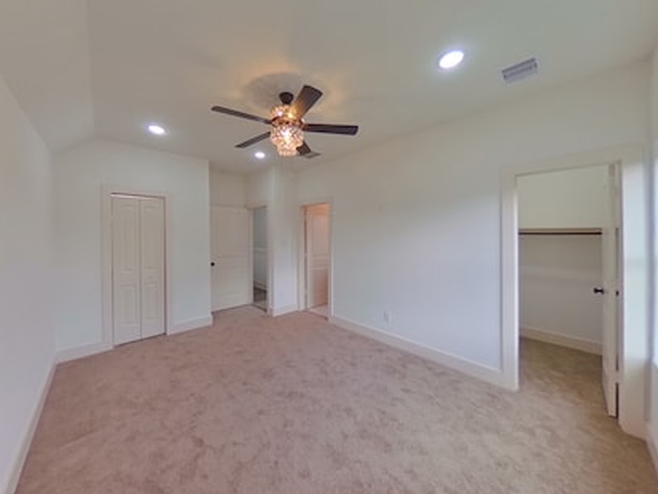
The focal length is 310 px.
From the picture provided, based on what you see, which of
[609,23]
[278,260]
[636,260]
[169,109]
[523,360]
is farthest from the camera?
[278,260]

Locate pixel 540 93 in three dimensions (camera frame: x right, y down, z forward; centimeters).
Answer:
(172, -128, 264)

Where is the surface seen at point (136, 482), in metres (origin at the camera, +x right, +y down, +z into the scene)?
(-1.12, 1.34, 1.79)

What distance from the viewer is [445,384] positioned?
3012mm

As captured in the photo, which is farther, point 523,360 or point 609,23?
point 523,360

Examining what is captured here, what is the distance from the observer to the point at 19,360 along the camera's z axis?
1963 millimetres

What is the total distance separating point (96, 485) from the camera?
1.75m

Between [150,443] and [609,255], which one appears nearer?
[150,443]

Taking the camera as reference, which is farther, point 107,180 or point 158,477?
point 107,180

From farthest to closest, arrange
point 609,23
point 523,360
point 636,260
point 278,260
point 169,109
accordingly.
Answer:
point 278,260, point 523,360, point 169,109, point 636,260, point 609,23

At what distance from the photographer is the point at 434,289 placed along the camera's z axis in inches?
139

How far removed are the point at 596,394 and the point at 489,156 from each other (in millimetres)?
2227

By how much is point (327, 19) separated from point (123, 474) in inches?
113

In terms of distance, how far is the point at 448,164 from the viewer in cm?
330

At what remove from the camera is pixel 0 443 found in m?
1.57

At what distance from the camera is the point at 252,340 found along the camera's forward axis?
162 inches

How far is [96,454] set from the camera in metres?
1.98

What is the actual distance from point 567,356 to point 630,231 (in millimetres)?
2060

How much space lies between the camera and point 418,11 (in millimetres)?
1643

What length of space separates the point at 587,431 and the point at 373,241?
8.42 feet

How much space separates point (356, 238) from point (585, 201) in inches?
105

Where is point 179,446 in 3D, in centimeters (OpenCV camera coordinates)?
(-101, 132, 208)

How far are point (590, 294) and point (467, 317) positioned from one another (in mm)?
1868
